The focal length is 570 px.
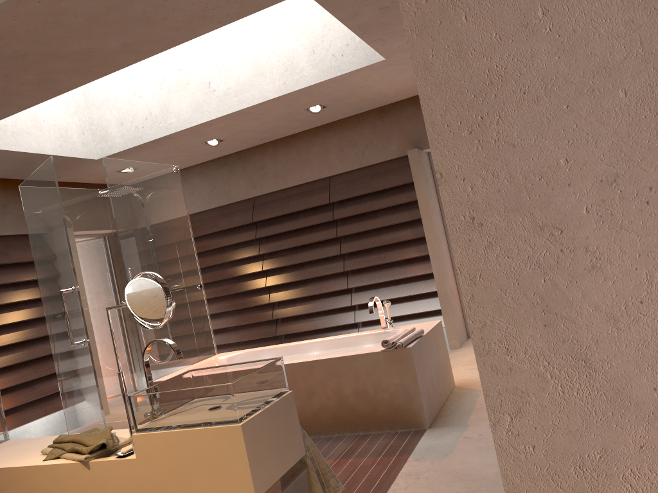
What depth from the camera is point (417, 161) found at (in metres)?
5.58

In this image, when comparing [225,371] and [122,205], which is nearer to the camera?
[225,371]

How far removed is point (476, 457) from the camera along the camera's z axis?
2831 mm

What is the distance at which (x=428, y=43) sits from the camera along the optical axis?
998mm

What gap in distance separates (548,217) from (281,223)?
220 inches

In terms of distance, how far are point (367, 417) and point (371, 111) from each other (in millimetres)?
3496

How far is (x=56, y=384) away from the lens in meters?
5.71

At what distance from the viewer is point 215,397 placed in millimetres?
1735

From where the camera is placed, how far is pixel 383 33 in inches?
148

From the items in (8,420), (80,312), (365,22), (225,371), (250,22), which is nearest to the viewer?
(225,371)

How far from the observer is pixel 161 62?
508cm

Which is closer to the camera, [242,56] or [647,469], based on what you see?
[647,469]

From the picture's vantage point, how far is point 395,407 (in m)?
3.47

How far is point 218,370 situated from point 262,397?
33 cm

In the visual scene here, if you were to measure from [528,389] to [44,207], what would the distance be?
4.03 meters

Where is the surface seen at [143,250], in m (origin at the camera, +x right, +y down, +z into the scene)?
(-1.44, 0.03, 4.42)

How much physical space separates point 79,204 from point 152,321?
371 centimetres

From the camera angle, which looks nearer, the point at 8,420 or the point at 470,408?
the point at 470,408

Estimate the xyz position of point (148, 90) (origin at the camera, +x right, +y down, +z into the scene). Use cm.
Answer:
(-163, -141, 515)

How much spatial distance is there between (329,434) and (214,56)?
323 cm

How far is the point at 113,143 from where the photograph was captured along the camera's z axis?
534 cm

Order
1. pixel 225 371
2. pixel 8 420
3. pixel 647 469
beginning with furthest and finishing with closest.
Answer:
pixel 8 420, pixel 225 371, pixel 647 469

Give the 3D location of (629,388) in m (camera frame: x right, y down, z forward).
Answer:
(0.48, 0.23, 0.91)
